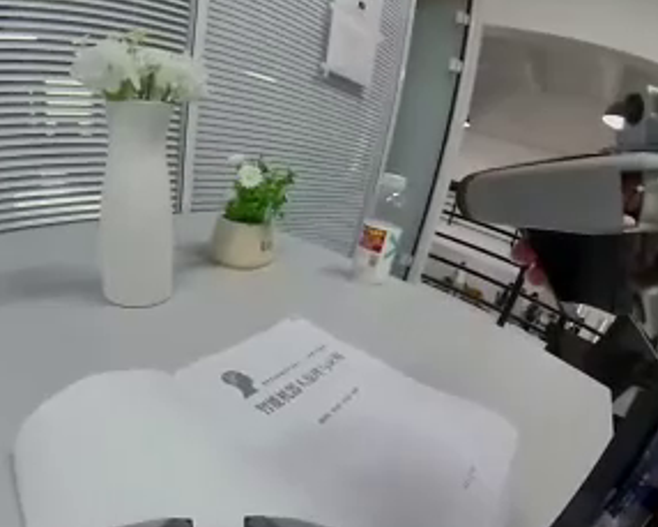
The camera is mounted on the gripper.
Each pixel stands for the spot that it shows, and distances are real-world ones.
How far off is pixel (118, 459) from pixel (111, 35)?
90.9 centimetres
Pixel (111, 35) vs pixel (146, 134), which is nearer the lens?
Pixel (146, 134)
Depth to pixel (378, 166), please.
184.2 centimetres
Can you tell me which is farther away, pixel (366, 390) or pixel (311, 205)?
Pixel (311, 205)
